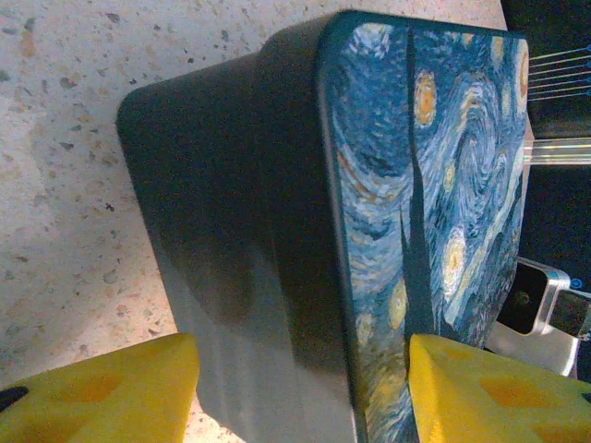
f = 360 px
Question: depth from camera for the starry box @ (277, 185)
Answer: 0.064 metres

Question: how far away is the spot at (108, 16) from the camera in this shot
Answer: 0.099 metres

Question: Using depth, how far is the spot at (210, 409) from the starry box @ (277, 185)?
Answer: 0.102 metres

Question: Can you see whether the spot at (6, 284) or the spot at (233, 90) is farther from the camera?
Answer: the spot at (6, 284)

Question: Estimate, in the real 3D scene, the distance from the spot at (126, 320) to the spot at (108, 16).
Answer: 0.088 metres

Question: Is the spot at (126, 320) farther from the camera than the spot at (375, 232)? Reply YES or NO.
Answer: YES

